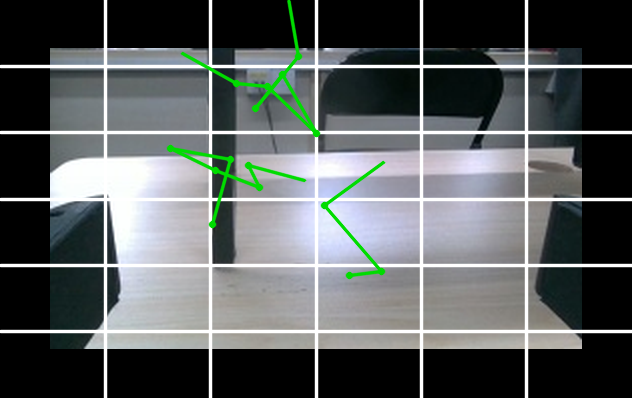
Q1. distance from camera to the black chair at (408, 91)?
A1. 105.1 cm

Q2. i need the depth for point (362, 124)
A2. 155.2 cm

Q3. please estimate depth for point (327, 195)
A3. 43.3 cm

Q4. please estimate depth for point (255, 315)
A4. 24.4 cm

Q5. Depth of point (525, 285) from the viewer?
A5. 28.8 cm

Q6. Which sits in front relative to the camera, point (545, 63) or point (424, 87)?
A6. point (424, 87)

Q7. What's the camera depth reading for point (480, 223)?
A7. 38.0 cm

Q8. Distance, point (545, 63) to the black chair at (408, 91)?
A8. 84.4 cm

